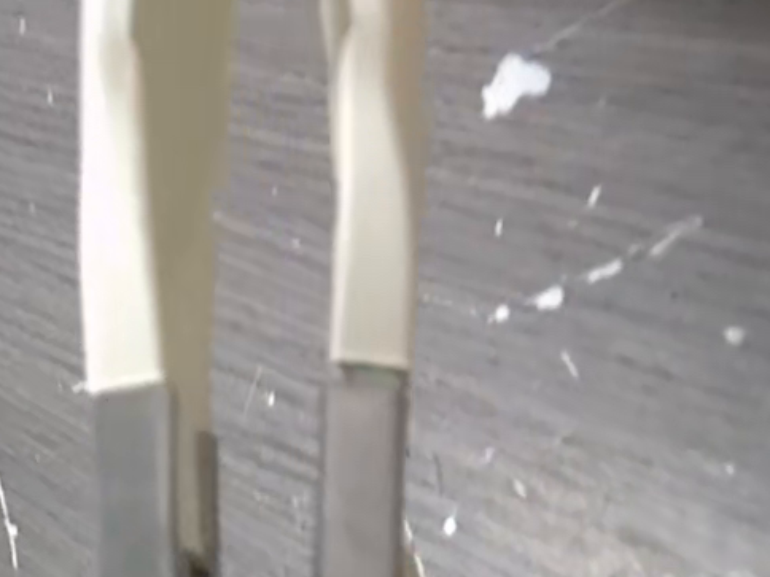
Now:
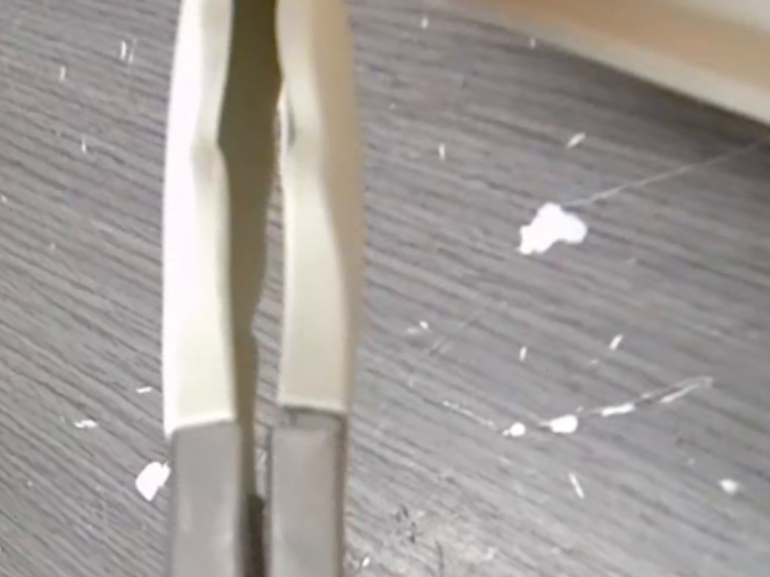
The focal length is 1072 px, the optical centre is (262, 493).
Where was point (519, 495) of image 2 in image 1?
[511, 386]
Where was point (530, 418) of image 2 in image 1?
[514, 299]
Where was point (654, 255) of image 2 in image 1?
[625, 89]
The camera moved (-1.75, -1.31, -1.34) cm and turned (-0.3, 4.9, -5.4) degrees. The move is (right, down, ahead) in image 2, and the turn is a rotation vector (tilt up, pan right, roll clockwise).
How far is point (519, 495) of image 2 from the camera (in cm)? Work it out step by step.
Match in image 1: (511, 386)
Lens distortion: small
Corrected for the turn = (511, 386) rotated by (0.3, -4.9, 5.4) degrees = (425, 401)
Parallax in x = 425 - 519 = -94 px
Pixels from centre = 425 - 262 = 163 px
Depth = (focal length * move right - pixels from centre * move ahead) / parallax = (1072 * (-1.75) - 163 * (-1.34)) / (-94) = (-1876 - (-218.42)) / (-94) = -1657.58 / (-94) = 17.6 cm
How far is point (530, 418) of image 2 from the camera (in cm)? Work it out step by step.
Match in image 1: (514, 299)
Lens distortion: small, but non-square pixels can throw off triangulation
Depth ~ 17.3 cm
